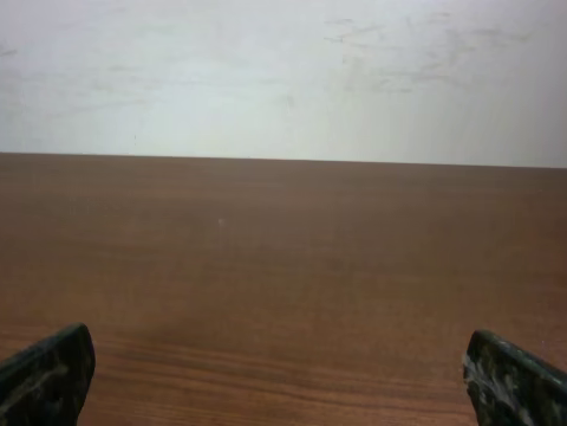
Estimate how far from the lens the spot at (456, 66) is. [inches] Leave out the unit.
21

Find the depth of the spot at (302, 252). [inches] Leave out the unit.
16

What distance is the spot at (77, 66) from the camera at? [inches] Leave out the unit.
24

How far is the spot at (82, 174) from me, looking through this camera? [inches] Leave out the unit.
24

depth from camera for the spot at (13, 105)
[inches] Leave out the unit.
25

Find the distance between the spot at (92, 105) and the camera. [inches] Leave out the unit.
25

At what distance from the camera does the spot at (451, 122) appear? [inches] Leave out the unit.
22

